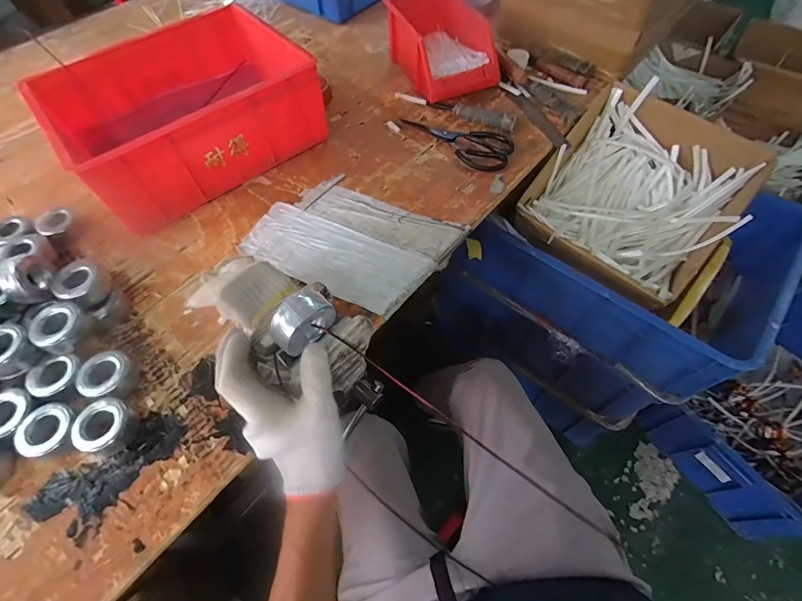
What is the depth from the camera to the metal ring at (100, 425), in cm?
48.2
